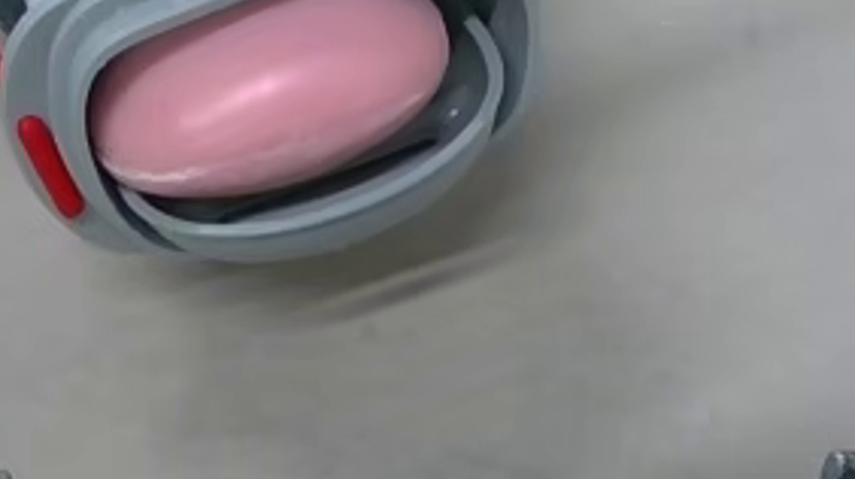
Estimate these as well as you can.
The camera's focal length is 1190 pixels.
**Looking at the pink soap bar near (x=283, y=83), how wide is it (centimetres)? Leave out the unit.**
2.4

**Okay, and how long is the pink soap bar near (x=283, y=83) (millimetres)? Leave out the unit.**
47

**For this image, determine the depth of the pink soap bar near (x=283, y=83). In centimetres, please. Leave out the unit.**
14.7

